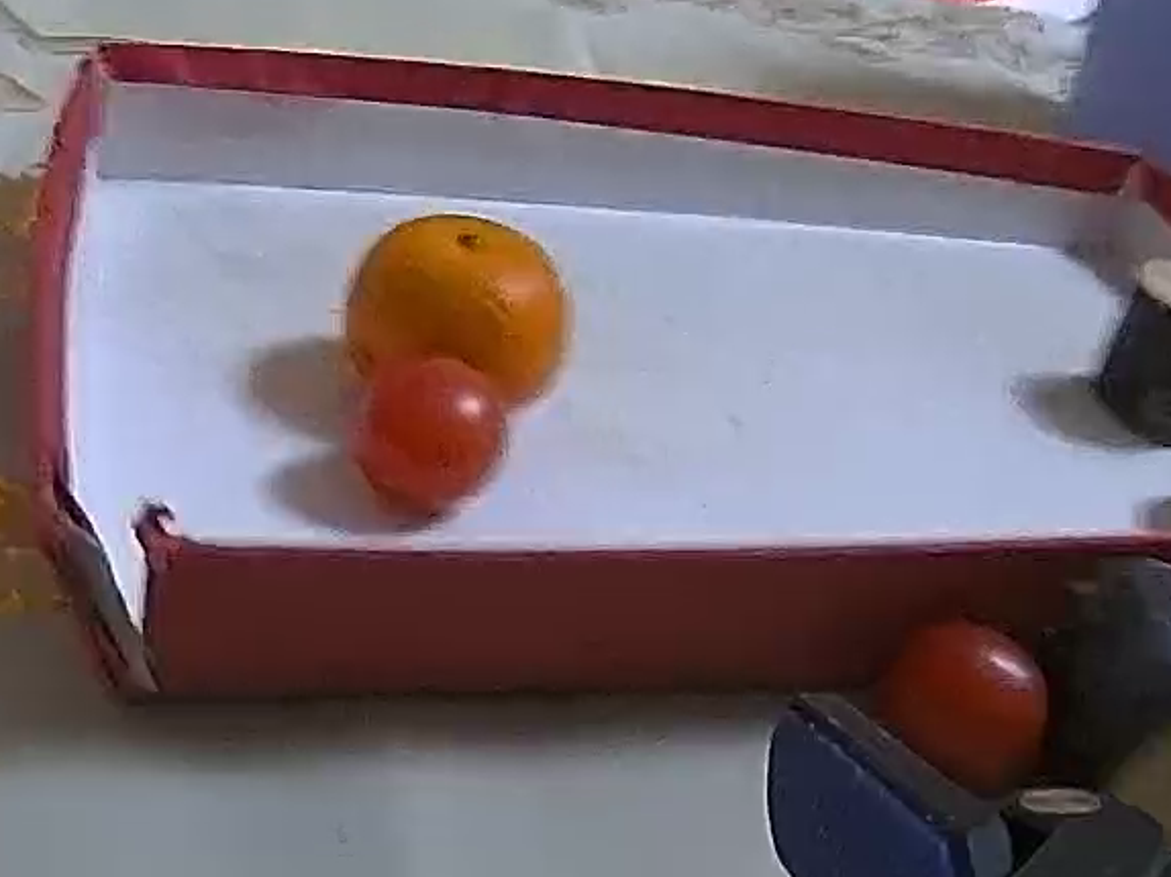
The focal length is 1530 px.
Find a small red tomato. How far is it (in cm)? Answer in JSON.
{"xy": [431, 417], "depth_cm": 25.8}
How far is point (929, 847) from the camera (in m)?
0.10
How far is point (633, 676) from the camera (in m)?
0.23
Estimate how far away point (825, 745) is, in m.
0.12
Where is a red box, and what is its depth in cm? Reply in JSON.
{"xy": [815, 425], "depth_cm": 31.6}
